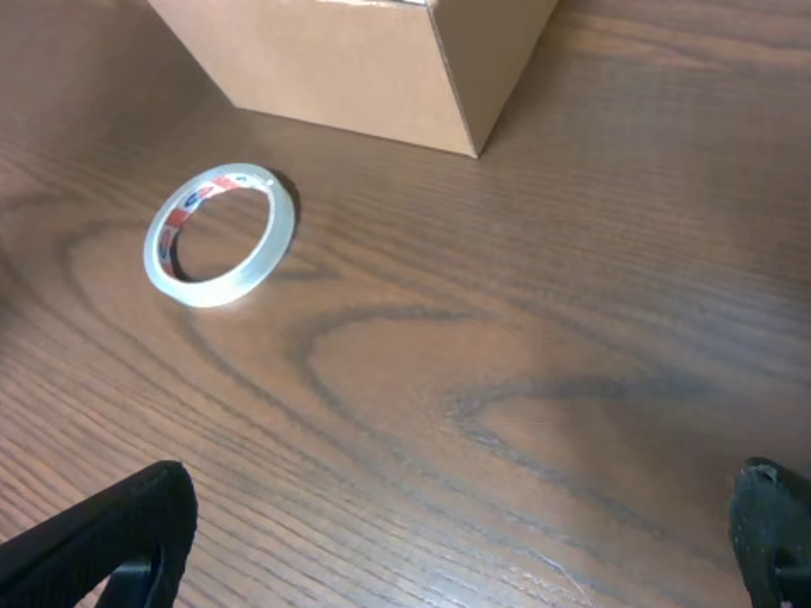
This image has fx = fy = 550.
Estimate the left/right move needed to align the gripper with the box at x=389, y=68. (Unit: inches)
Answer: My estimate is 1.4 in to the left.
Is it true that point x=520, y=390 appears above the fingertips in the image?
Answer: Yes.
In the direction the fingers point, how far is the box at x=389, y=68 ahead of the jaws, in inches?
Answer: Approx. 9.0 in.
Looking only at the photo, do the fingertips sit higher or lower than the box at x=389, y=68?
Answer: In the photo, the fingertips appear lower than the box at x=389, y=68.
